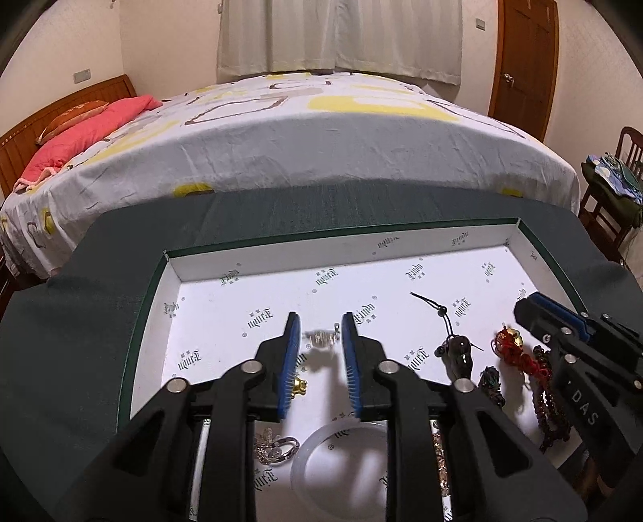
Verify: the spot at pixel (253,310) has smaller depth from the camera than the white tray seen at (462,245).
Yes.
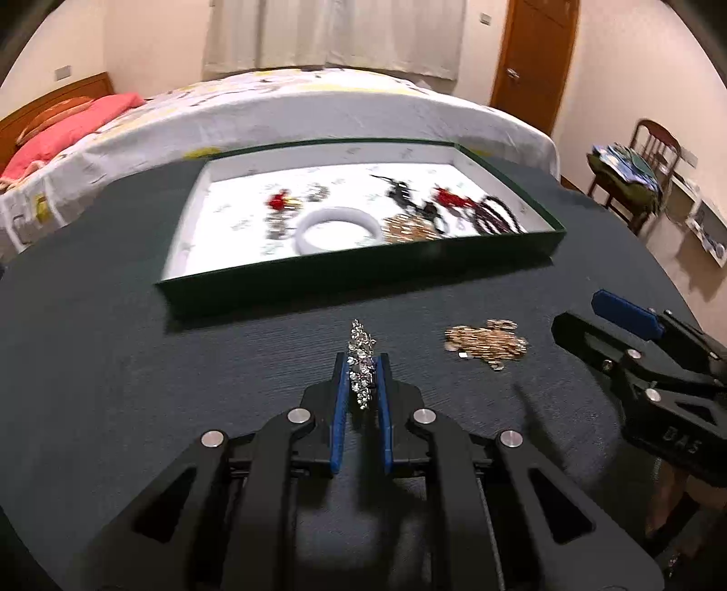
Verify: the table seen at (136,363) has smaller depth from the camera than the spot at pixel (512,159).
Yes.
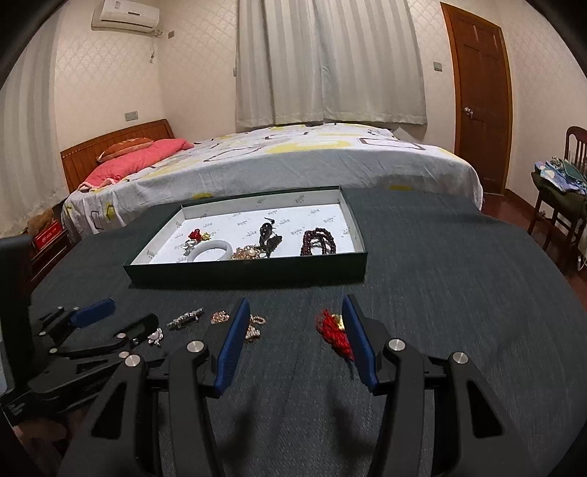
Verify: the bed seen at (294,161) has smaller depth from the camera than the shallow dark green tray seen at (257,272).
No.
